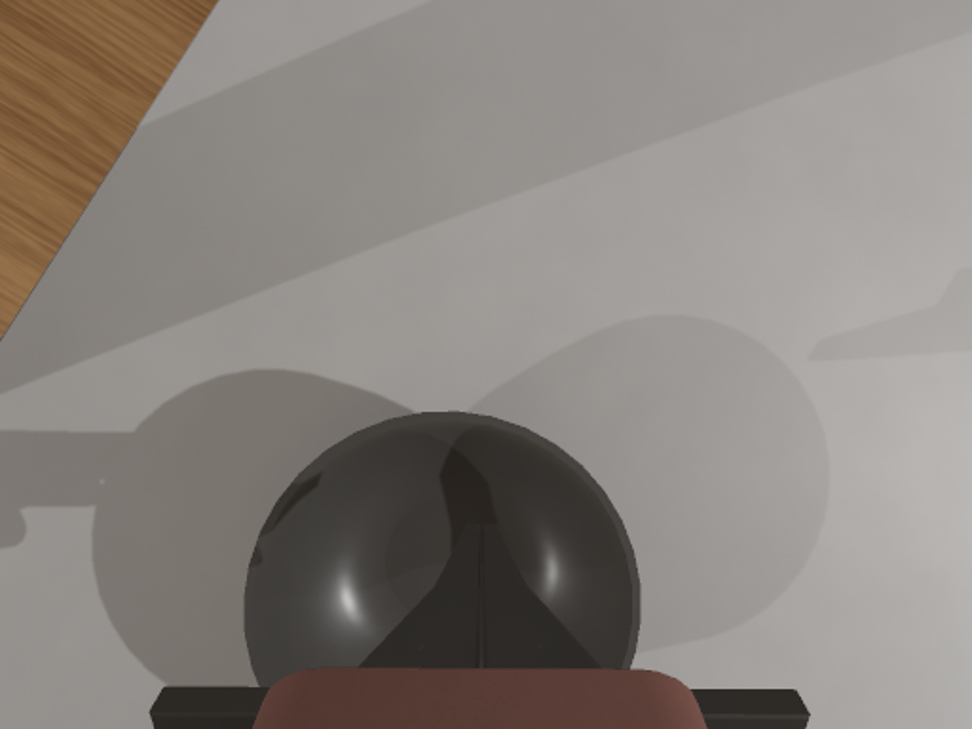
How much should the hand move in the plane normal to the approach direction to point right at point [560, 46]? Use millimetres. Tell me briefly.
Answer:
The offset is 33 millimetres right and 145 millimetres up.
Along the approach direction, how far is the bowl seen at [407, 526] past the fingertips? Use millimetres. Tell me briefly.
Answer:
Around 58 millimetres forward.
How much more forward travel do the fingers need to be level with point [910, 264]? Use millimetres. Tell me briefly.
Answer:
110 millimetres or so.
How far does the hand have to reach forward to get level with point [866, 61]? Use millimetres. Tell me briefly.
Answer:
Roughly 141 millimetres ahead of the tips.
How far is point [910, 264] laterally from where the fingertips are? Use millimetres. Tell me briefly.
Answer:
188 millimetres right, more or less.
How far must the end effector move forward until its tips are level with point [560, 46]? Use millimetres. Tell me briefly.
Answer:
137 millimetres in the pointing direction.
